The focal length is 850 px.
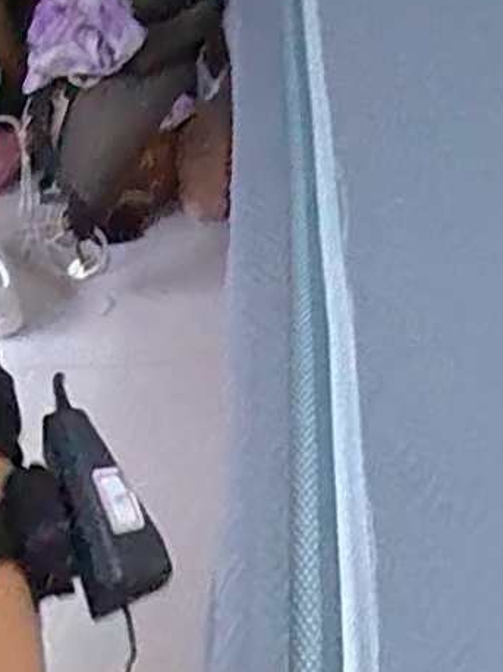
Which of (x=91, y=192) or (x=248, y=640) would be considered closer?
(x=248, y=640)

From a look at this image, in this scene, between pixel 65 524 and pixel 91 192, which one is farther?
pixel 91 192

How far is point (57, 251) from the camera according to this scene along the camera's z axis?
177.9 centimetres

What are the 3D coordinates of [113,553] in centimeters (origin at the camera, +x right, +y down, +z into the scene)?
(-4.8, 7.4, 30.5)

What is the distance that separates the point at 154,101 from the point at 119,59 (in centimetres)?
13.3

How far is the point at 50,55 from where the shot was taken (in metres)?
1.711

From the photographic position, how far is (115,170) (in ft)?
5.928

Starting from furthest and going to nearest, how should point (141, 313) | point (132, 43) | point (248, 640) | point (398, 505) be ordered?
point (141, 313)
point (132, 43)
point (398, 505)
point (248, 640)

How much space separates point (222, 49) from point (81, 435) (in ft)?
4.904

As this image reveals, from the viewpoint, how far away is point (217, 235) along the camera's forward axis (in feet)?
5.867

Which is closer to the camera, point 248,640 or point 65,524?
point 65,524

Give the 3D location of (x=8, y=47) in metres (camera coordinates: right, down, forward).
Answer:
(-0.518, -0.611, 1.745)

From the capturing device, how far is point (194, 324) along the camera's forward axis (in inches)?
70.21

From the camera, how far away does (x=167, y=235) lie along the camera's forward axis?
1818 mm

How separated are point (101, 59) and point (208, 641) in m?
1.184

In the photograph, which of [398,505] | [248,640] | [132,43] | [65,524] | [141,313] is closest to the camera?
[65,524]

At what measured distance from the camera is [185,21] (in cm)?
169.7

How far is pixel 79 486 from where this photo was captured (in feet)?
1.030

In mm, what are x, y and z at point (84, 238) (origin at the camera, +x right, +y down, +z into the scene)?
(-351, -205, 1773)

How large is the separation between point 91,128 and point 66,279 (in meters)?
0.325

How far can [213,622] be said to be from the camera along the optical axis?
88.8 cm

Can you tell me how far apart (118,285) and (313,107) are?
1092mm

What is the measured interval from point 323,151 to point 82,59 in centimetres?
110.2
